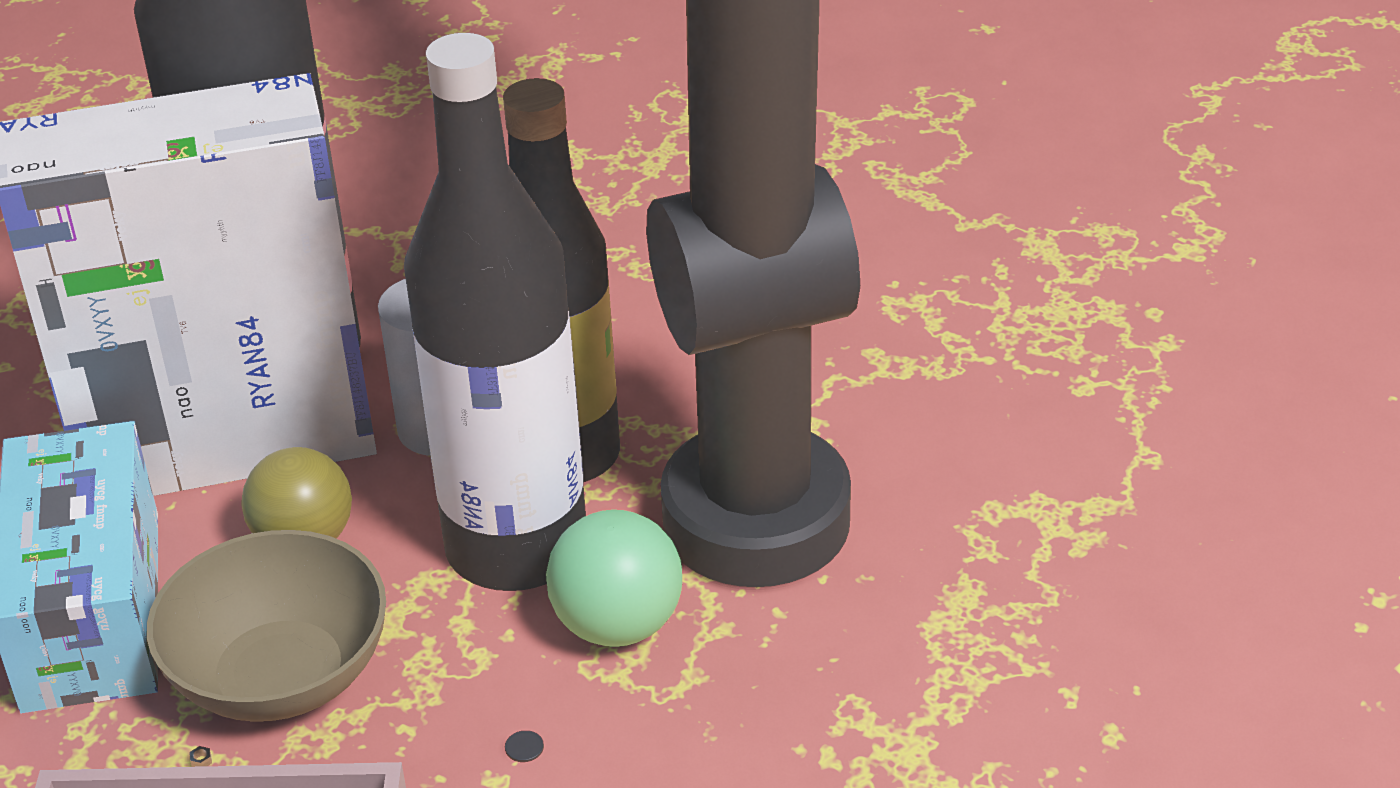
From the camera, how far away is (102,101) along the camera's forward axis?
1.530 meters

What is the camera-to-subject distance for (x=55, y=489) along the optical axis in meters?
1.132

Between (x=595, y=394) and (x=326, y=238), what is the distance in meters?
0.163

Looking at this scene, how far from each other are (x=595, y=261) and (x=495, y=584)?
174mm

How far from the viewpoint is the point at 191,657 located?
111.5cm

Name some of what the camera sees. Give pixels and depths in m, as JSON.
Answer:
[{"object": "coin", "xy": [524, 746], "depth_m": 1.080}, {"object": "box", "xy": [77, 567], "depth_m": 1.089}]

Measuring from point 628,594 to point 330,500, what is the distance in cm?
17.6

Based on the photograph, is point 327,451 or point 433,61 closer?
point 433,61

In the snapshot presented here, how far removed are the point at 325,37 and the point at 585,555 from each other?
628mm

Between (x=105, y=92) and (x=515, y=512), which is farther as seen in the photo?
(x=105, y=92)

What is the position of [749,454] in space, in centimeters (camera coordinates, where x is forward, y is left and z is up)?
(112.3, -2.5, -3.0)

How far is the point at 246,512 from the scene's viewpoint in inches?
45.78

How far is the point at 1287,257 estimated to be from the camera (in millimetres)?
1359

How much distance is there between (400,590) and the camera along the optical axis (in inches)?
45.90

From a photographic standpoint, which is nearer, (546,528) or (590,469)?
(546,528)

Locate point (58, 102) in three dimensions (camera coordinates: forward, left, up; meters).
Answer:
(1.531, 0.436, 0.198)

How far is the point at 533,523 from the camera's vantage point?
1.136 m

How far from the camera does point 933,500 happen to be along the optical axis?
1205 mm
